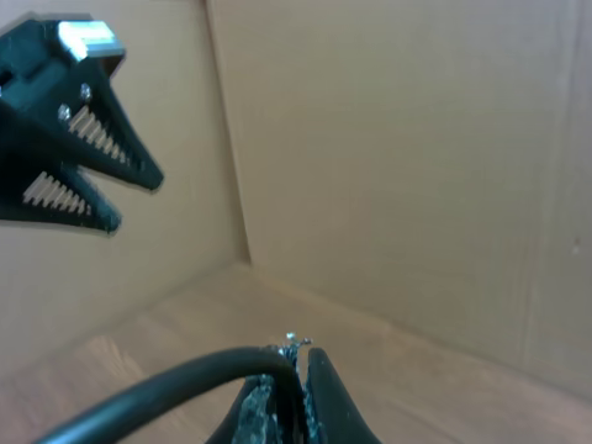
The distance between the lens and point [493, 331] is sixty-two centimetres.
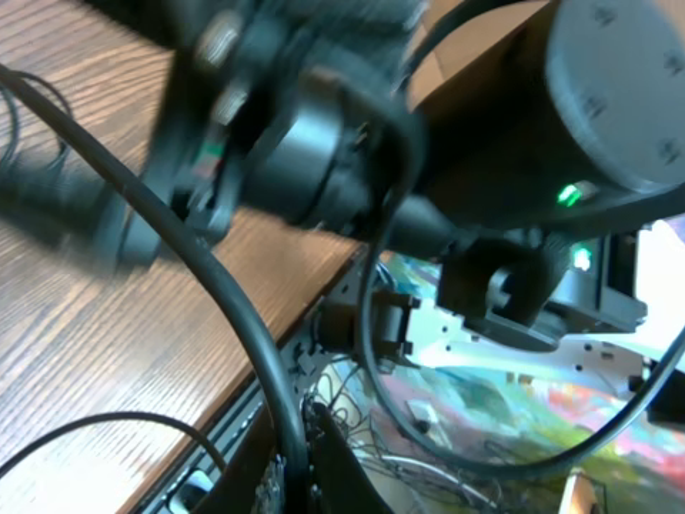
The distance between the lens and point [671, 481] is one hundred twenty-one centimetres.
